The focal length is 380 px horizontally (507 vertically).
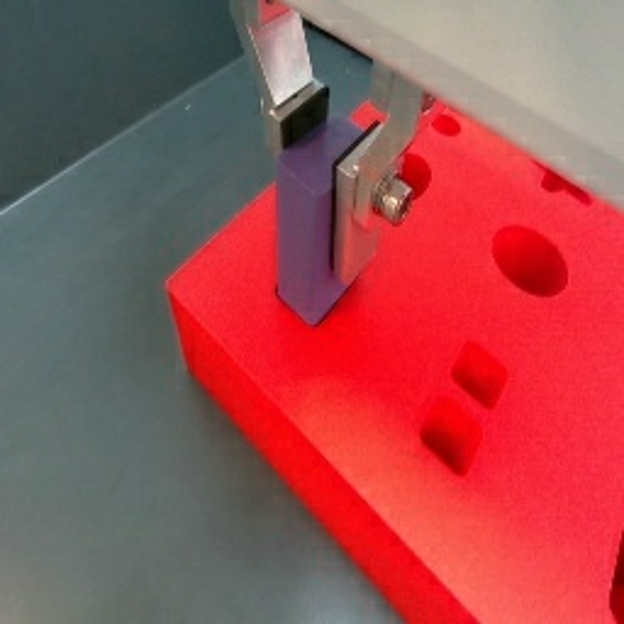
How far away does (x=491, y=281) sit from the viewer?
0.554 ft

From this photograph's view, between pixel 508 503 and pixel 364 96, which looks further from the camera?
pixel 364 96

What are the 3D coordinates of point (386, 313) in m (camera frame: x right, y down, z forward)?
(0.034, 0.000, 0.157)

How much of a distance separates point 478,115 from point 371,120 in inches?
6.81

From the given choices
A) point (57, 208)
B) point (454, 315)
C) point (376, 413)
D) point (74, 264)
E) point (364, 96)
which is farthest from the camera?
point (364, 96)

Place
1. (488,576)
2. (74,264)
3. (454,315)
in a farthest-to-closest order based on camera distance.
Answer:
(74,264)
(454,315)
(488,576)

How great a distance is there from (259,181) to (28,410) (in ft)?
0.566

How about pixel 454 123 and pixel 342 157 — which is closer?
pixel 342 157

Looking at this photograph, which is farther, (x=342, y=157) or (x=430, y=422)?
(x=430, y=422)

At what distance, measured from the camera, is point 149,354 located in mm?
199

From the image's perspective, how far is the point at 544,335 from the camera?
0.156 m

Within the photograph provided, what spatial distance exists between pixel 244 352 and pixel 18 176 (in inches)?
8.26

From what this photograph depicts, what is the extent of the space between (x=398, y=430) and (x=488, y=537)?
0.036 m

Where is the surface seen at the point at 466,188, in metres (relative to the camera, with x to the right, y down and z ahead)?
(0.086, -0.049, 0.200)

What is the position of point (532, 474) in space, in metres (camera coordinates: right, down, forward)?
(0.077, 0.041, 0.127)

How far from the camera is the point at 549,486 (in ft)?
0.411

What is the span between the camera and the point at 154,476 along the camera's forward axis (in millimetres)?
169

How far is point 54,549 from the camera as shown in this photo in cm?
15.3

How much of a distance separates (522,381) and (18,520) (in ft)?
0.682

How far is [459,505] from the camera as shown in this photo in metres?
0.121

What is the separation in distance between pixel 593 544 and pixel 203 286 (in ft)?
0.499

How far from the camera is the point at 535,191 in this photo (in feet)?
0.665

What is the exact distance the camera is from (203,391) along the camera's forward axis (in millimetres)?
190
